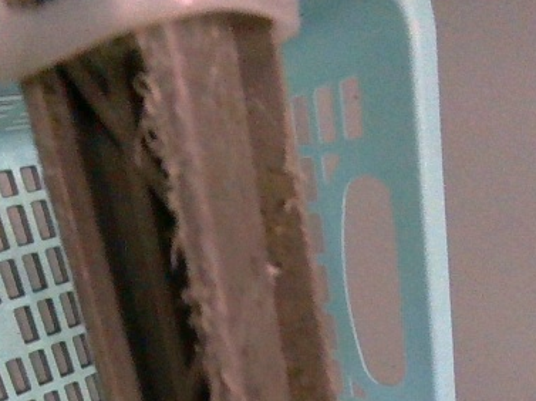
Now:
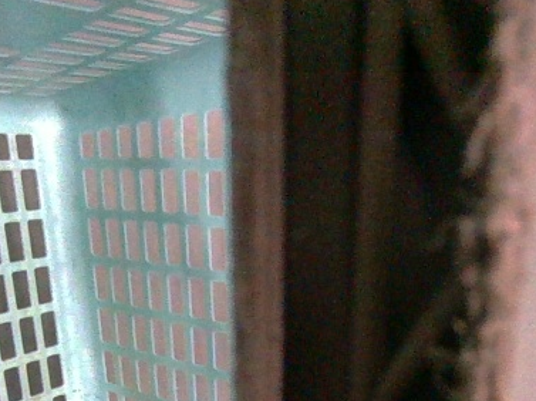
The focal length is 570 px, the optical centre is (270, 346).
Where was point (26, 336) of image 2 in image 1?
out of view
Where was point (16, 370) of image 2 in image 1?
out of view
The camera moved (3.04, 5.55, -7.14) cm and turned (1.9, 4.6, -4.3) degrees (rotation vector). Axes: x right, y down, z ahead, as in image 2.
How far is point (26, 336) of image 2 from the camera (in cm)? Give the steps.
Same point in image 1: out of view, so can't triangulate
Estimated depth: about 31.6 cm
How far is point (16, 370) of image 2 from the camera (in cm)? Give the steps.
Same point in image 1: out of view, so can't triangulate
Estimated depth: about 31.6 cm
